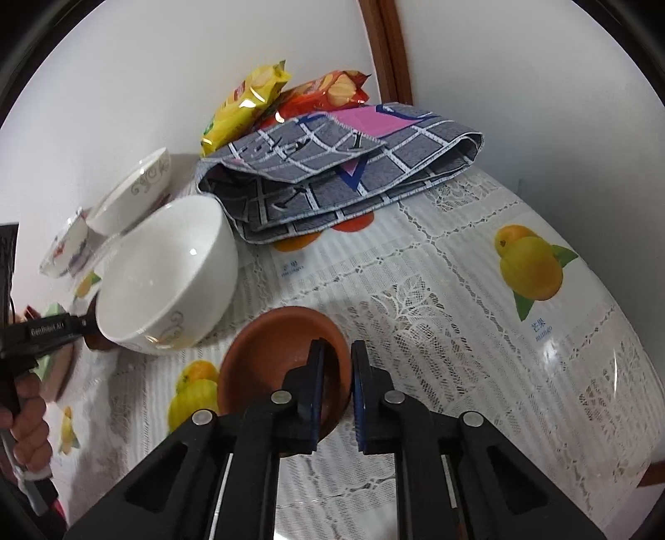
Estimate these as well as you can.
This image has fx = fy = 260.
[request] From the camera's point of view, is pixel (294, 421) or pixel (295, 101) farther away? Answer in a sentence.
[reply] Of pixel (295, 101) and pixel (294, 421), the one with the larger depth is pixel (295, 101).
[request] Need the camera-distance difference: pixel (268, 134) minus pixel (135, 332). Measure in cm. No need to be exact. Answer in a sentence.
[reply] The distance from the camera to pixel (268, 134) minus the distance to pixel (135, 332) comes out to 15 cm.
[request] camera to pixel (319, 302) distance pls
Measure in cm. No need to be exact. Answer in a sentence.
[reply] From the viewpoint of this photo, pixel (319, 302) is 16 cm away.
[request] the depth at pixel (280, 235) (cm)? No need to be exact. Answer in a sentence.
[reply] Judging by eye, pixel (280, 235) is 19 cm from the camera.
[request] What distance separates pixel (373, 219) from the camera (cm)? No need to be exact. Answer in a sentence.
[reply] In camera coordinates, pixel (373, 219) has a depth of 19 cm.
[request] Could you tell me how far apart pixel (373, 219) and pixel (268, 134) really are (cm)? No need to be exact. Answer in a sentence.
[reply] The distance separating pixel (373, 219) and pixel (268, 134) is roughly 17 cm.
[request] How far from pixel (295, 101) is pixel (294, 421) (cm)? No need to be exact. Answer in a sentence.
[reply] The segment joining pixel (294, 421) and pixel (295, 101) has a length of 38 cm.
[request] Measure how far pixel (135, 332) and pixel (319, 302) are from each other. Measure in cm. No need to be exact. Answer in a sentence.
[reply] The vector from pixel (135, 332) to pixel (319, 302) has a length of 11 cm.
